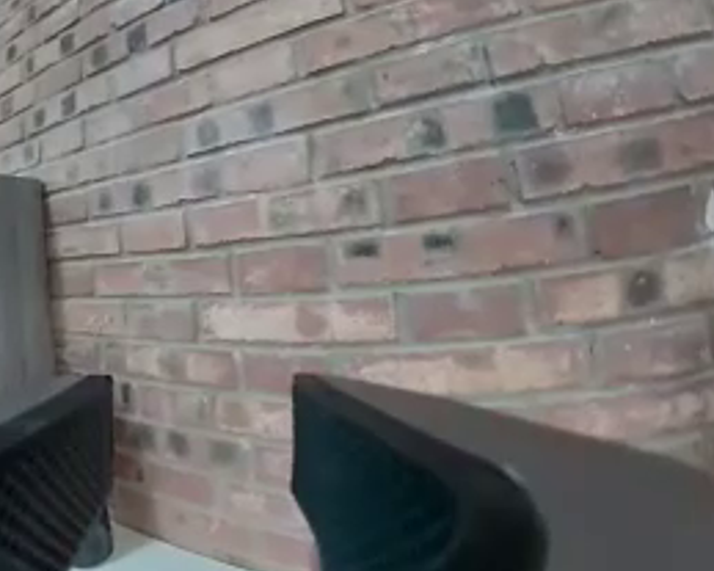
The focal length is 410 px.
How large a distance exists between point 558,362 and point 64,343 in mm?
663

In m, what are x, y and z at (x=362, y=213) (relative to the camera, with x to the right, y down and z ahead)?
(0.007, -0.072, 0.436)

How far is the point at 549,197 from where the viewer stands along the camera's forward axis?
0.397 m

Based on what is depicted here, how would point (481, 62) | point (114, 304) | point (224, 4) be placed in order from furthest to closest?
1. point (114, 304)
2. point (224, 4)
3. point (481, 62)

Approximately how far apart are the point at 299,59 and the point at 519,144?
248 mm

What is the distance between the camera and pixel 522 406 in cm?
43.0

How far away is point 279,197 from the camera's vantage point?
45.3 centimetres

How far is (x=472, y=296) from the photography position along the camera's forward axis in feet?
1.398

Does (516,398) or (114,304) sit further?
(114,304)

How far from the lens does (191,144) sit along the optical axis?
470 mm

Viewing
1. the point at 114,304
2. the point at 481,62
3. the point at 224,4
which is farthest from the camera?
the point at 114,304

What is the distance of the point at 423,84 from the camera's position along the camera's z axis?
0.404 m

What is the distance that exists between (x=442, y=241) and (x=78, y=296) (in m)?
0.520

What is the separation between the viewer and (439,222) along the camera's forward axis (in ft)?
1.384

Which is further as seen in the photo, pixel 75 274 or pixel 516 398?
pixel 75 274

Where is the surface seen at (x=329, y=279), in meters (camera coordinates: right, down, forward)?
(-0.028, -0.005, 0.455)

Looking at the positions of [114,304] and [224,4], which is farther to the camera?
[114,304]

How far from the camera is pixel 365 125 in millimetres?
422

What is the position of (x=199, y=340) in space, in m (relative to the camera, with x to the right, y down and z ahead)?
(-0.189, 0.075, 0.505)

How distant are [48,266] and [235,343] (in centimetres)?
37.1

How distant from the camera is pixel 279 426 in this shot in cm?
49.2

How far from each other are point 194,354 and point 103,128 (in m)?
0.359

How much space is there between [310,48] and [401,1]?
0.112m
